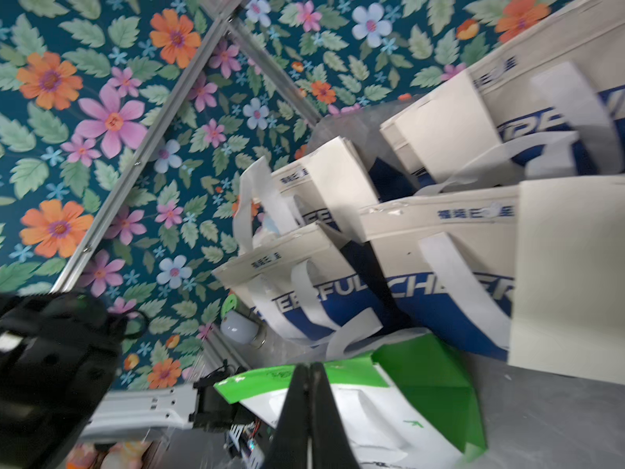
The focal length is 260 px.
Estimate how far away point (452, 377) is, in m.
0.296
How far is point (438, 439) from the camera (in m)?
0.233
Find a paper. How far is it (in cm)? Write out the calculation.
Pixel: (591, 230)
Opposite edges: (583, 377), (596, 176)
Apparent size = √((596 − 583)² + (377 − 176)²) = 201 px
Actual size ≈ 12.6 cm
Distance = focal length × actual size / apparent size = 260 × 12.6 / 201 = 16.3 cm
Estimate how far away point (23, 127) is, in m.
0.511
